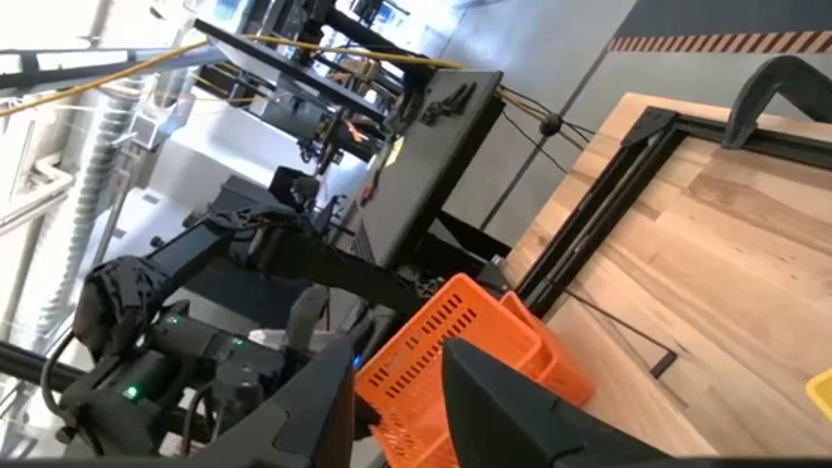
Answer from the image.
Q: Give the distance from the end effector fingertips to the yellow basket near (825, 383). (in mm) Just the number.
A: 384
